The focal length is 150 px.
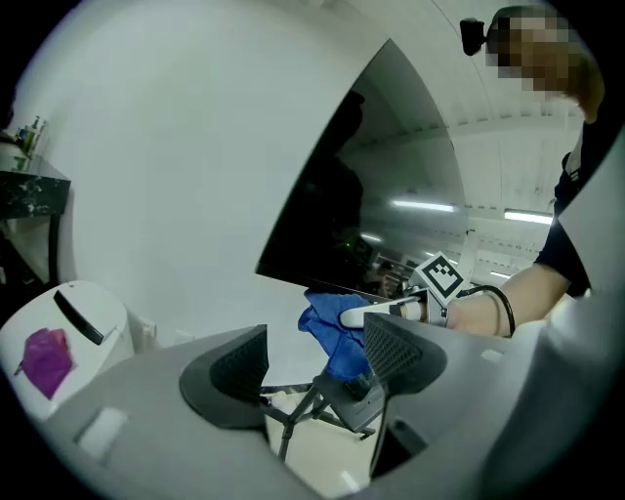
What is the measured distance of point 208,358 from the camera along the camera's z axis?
50mm

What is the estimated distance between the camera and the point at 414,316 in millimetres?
161

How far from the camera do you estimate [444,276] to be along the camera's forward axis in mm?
169

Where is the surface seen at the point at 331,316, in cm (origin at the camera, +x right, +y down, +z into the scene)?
(2.2, 9.2, 18.2)

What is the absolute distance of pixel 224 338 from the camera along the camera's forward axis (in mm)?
72

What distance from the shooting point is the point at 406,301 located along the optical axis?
17.1cm

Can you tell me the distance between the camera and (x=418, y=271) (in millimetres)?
185

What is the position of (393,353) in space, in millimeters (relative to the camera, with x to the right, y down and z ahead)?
(48, 65, 72)

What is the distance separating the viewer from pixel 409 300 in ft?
0.563

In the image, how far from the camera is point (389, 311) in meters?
0.166

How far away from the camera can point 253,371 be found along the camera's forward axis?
0.082 meters
